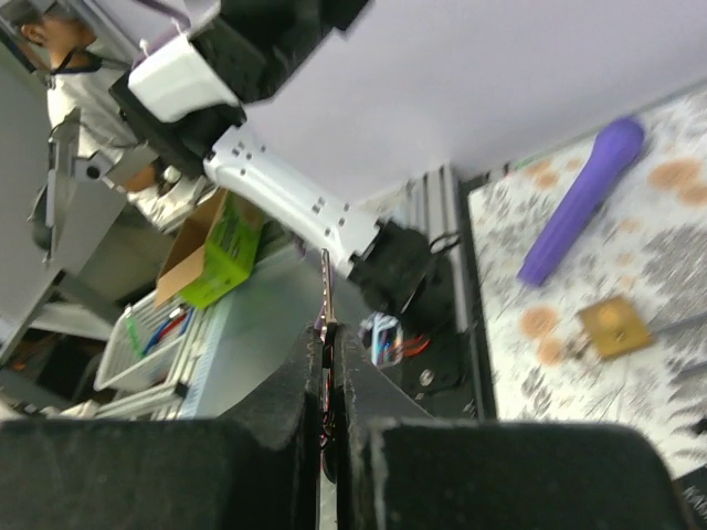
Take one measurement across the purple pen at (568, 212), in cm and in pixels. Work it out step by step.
Physical size ≈ 23.0 cm
Edges: (519, 279), (636, 120)
Apparent size = √((636 − 519)² + (279 − 120)²) = 197 px
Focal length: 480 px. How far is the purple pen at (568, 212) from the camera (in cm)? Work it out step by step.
Depth = focal length × physical size ÷ apparent size = 480 × 23.0 ÷ 197 = 56.0 cm
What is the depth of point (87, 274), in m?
2.425
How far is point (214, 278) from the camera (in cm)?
91.6
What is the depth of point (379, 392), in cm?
8.8
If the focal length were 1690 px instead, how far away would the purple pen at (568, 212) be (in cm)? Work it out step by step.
Depth = focal length × physical size ÷ apparent size = 1690 × 23.0 ÷ 197 = 197.3 cm
